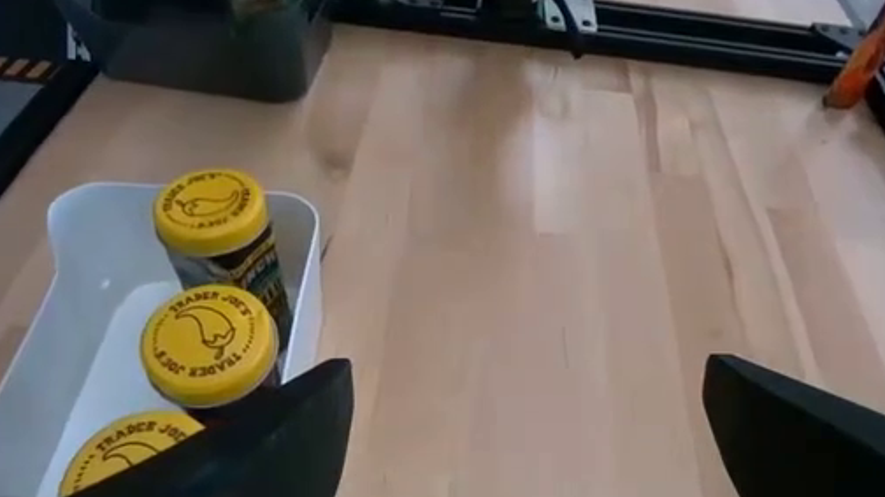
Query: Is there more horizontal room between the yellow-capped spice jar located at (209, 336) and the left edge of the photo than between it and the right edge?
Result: no
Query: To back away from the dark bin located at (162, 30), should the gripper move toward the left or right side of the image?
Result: right
